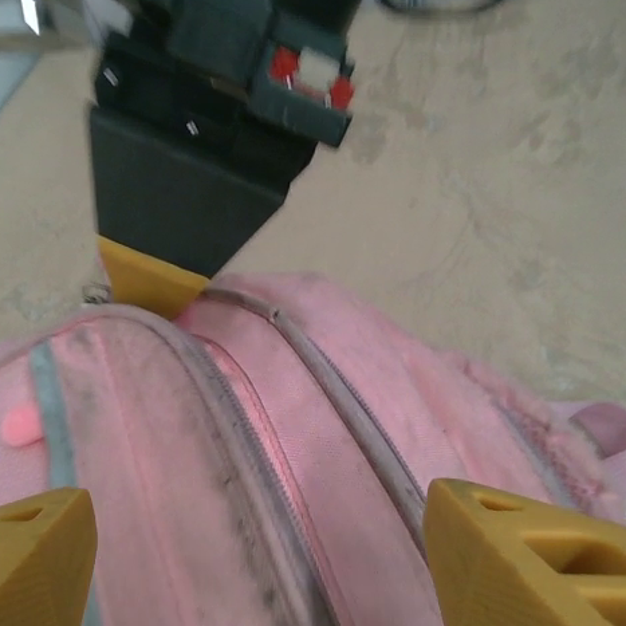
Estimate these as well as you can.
Question: Is the fingertip distance to the pink strap shorter than 4 in? Yes or no?
Answer: No.

